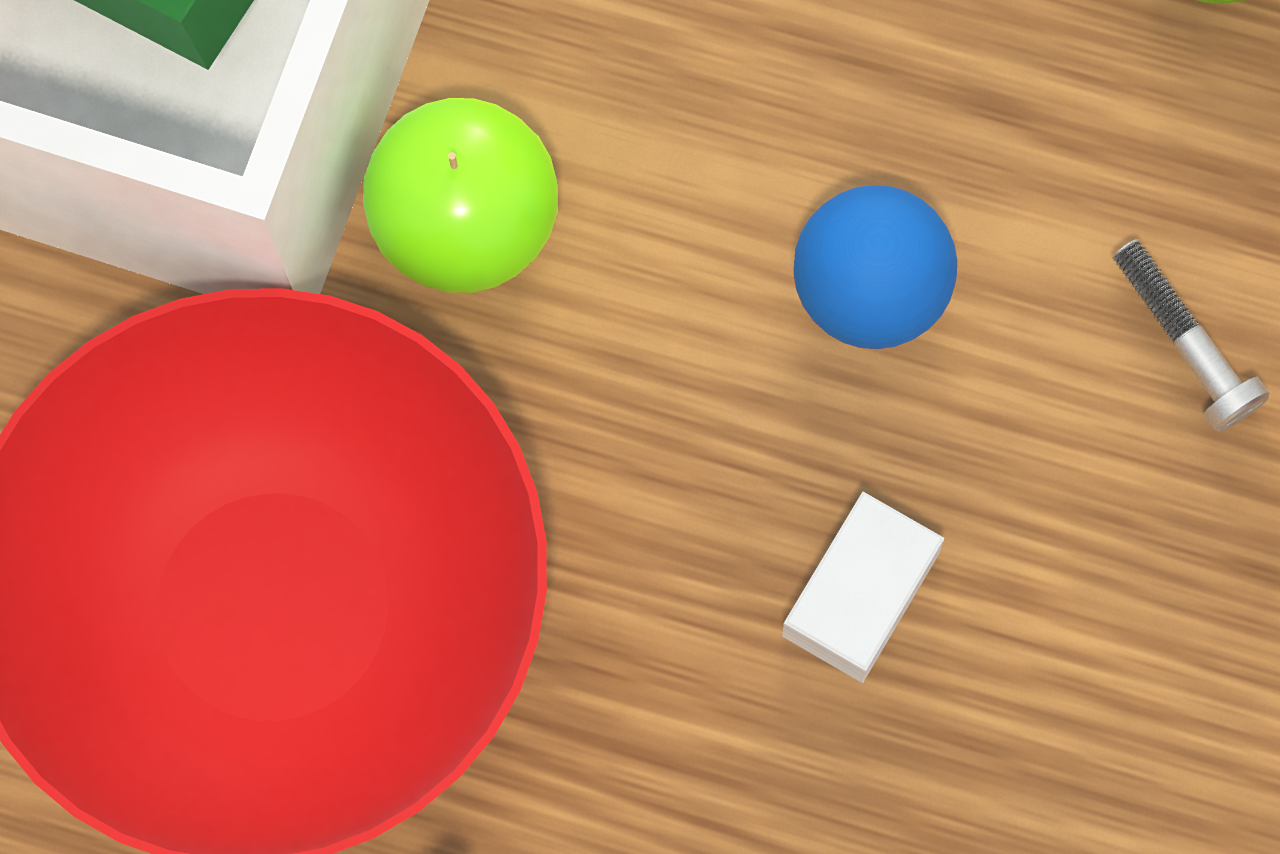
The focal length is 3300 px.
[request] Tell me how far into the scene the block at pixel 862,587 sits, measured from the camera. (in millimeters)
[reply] 1119
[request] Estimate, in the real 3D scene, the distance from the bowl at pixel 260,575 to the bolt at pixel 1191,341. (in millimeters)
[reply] 333
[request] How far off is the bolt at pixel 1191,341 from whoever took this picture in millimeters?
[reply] 1148
